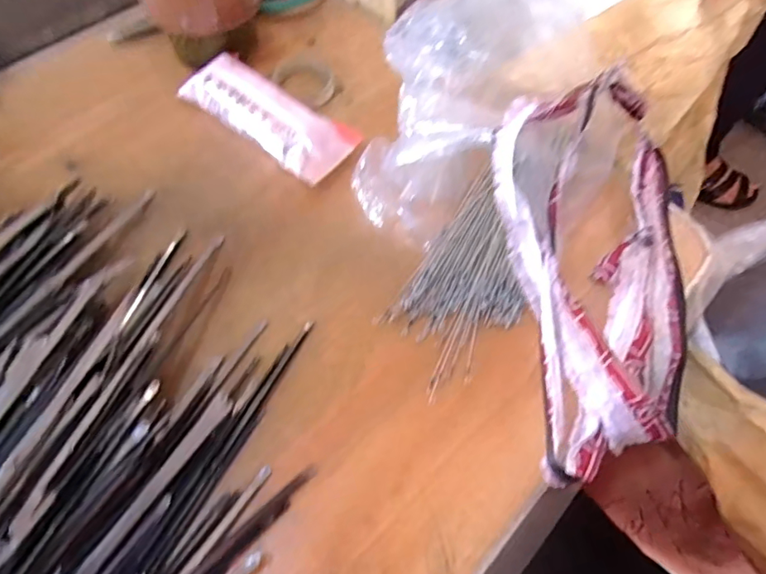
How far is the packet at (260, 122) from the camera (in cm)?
35.8
